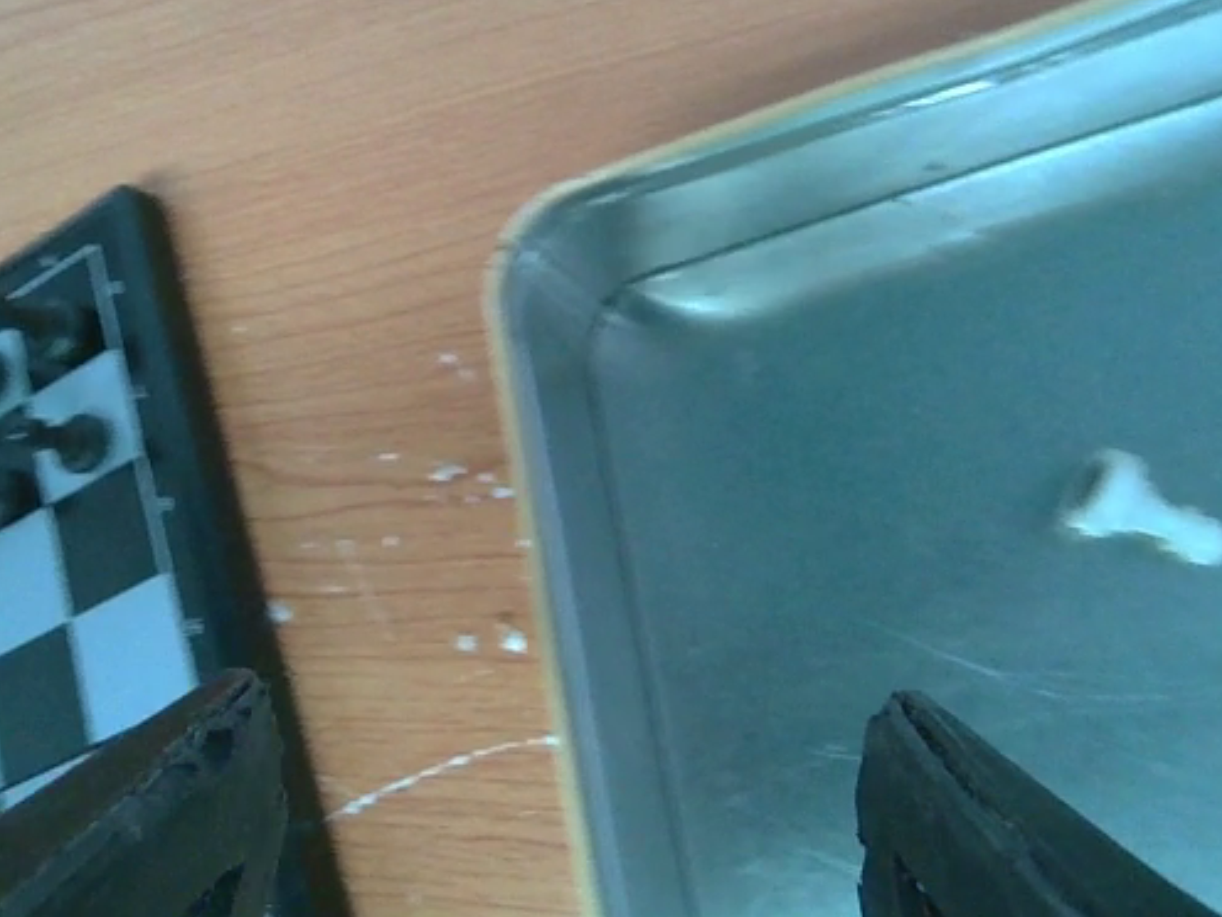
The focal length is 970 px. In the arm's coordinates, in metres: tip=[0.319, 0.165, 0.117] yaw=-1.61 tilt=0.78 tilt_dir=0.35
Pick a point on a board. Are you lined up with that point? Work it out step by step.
Board: at (16, 560)
Going straight down, the gripper lands at: (771, 667)
Error right in the picture ≈ -0.192 m
Error up in the picture ≈ 0.025 m
Picture right, in the arm's axes = (cos(yaw), sin(yaw)) = (cos(-1.61), sin(-1.61)) = (-0.039, -0.999)
Picture up, in the arm's axes = (-sin(yaw), cos(yaw)) = (0.999, -0.039)
Move = error right × picture right + error up × picture up = -0.192 × (-0.039, -0.999) + 0.025 × (0.999, -0.039) = (0.032, 0.191) m
New position = tip + move = (0.319, 0.165) + (0.032, 0.191) = (0.351, 0.356) m
Distance to move = √(0.032² + 0.191²) = 0.194 m
Lined up (within 0.02 m)? 0.194 ≥ 0.02, so no
